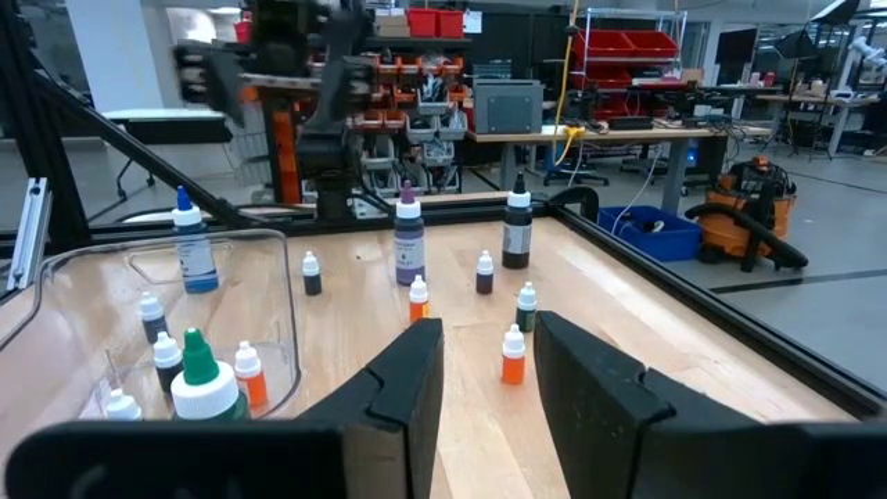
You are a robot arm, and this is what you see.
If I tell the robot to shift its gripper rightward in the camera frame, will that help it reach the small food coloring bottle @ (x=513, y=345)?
yes
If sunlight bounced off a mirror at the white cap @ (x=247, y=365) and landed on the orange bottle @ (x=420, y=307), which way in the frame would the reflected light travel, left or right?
right
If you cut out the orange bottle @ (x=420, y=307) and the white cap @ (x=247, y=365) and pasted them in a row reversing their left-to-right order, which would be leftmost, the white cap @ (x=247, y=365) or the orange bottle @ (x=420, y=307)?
the orange bottle
